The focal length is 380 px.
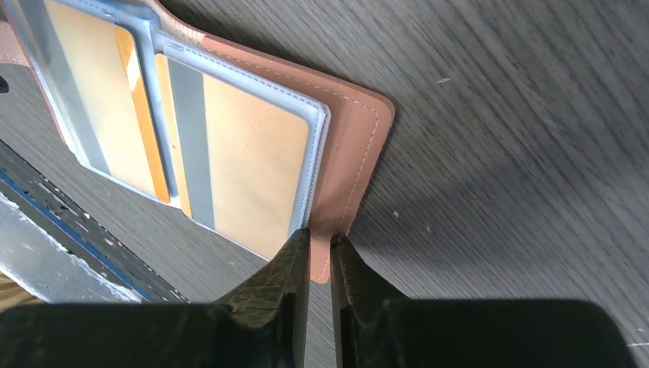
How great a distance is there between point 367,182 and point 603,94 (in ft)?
0.211

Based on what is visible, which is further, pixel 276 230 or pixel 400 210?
pixel 276 230

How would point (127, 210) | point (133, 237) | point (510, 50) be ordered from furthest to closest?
point (133, 237)
point (127, 210)
point (510, 50)

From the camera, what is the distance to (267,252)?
0.166 m

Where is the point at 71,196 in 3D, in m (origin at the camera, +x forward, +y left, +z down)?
(0.265, 0.179, 0.009)

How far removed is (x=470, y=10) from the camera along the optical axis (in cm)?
8.0

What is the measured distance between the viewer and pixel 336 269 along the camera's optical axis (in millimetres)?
110

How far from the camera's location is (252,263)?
0.662 feet

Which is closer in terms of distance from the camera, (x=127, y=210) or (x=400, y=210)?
(x=400, y=210)

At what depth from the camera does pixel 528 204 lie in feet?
0.337

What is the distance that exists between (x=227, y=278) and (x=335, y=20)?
18.0 centimetres

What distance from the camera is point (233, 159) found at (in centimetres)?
13.2

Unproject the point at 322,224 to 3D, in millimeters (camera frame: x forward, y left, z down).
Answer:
(140, 1, 15)

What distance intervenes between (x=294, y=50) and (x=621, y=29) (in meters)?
0.074

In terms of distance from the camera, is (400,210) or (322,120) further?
(400,210)

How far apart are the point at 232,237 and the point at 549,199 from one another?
0.126 meters

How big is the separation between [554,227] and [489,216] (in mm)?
17

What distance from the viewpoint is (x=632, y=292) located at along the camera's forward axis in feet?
0.344

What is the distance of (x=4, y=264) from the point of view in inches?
23.09

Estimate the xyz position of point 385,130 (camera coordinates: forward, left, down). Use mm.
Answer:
(106, -17, -15)

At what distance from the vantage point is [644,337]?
112mm

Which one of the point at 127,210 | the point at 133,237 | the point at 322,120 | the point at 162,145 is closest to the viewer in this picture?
the point at 322,120

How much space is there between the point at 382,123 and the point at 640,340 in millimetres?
106
